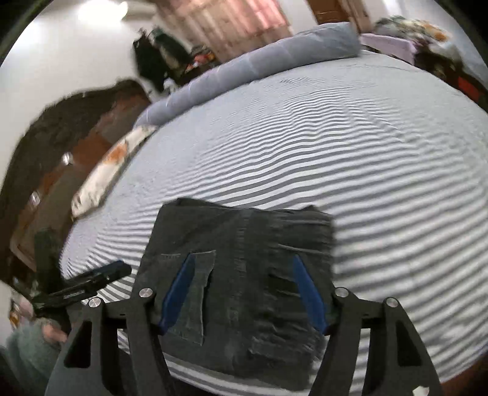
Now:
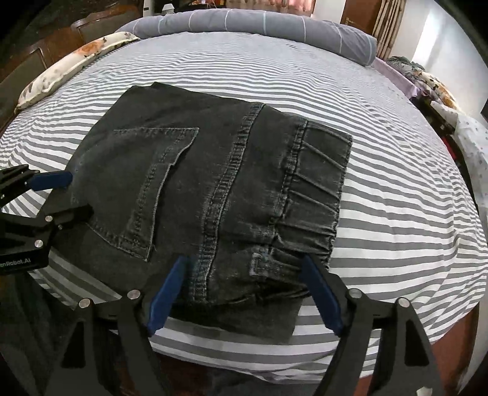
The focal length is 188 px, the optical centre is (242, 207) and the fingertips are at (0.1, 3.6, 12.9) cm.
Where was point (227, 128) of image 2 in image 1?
[230, 245]
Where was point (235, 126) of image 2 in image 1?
[235, 242]
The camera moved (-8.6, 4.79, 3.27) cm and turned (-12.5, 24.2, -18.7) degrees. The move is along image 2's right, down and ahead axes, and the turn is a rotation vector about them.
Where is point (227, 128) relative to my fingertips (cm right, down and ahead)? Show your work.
Same point in image 1: (230, 245)
Lens distortion: small
Without the rotation = (230, 245) rotated by (12.5, -24.2, 18.7) degrees = (138, 185)
Disparity in x = 138 - 227 = -89 px
Pixels from centre = 138 - 242 = -104 px
Depth = (focal length × move right - pixels from centre × move ahead) / disparity = (188 × (-8.6) - (-104) × 3.27) / (-89) = (-1616.8 - (-340.08)) / (-89) = -1276.72 / (-89) = 14.3 cm
Right of the camera ≈ -1.3 cm
Down from the camera ≈ -6.5 cm
From the fingertips = (right, down, depth) - fingertips = (-1.3, -6.5, 14.3) - (0.1, 3.6, 12.9) = (-1.4, -10.1, 1.4) cm
Between the fingers? no
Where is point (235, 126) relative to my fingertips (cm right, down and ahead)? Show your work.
Same point in image 1: (235, 242)
Lens distortion: small
Without the rotation = (235, 242) rotated by (12.5, -24.2, 18.7) degrees = (145, 184)
Disparity in x = 145 - 235 = -90 px
Pixels from centre = 145 - 242 = -97 px
Depth = (focal length × move right - pixels from centre × move ahead) / disparity = (188 × (-8.6) - (-97) × 3.27) / (-90) = (-1616.8 - (-317.19)) / (-90) = -1299.61 / (-90) = 14.4 cm
Right of the camera ≈ -0.6 cm
Down from the camera ≈ -6.6 cm
From the fingertips = (right, down, depth) - fingertips = (-0.6, -6.6, 14.4) - (0.1, 3.6, 12.9) = (-0.7, -10.2, 1.5) cm
Between the fingers? no
